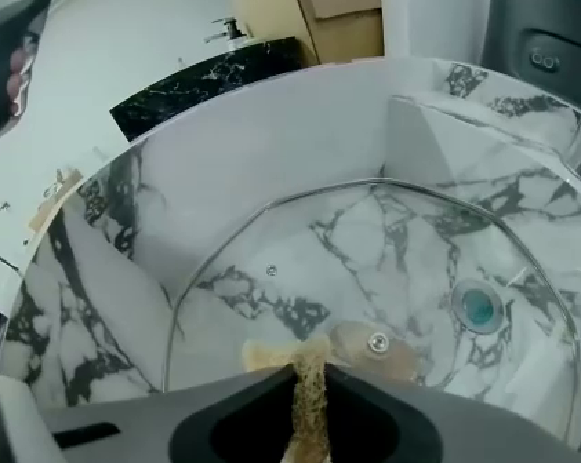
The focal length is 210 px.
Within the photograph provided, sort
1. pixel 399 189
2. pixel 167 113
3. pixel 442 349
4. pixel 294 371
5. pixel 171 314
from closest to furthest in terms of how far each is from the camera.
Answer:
pixel 294 371
pixel 442 349
pixel 171 314
pixel 399 189
pixel 167 113

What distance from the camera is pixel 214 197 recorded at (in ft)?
0.624

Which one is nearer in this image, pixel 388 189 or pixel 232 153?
pixel 232 153

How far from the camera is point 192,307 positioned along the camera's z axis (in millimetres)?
218

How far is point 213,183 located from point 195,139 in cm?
4.1

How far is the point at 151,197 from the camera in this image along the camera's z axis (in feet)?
0.531

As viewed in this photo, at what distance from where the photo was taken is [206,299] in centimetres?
22.2

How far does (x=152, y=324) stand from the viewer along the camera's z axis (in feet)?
0.538

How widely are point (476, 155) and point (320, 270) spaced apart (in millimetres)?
187

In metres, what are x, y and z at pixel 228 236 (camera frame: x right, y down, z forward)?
(-0.066, 0.004, 0.220)

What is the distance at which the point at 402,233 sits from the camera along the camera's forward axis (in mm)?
227

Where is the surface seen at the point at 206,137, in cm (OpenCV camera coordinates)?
(-6.7, -7.6, 15.7)

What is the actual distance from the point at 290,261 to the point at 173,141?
0.162 m

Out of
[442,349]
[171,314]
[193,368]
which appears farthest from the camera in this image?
[171,314]

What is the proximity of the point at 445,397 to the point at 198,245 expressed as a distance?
0.226 m

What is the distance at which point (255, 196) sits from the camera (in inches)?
8.26

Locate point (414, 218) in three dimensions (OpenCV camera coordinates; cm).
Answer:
(15.6, -2.0, 23.9)

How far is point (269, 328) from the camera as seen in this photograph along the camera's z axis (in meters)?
0.184

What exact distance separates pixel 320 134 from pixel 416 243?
15.8 centimetres

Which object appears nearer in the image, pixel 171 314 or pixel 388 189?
pixel 171 314

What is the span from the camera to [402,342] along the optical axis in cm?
13.8

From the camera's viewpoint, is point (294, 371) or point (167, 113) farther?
point (167, 113)

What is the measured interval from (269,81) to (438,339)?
0.845ft
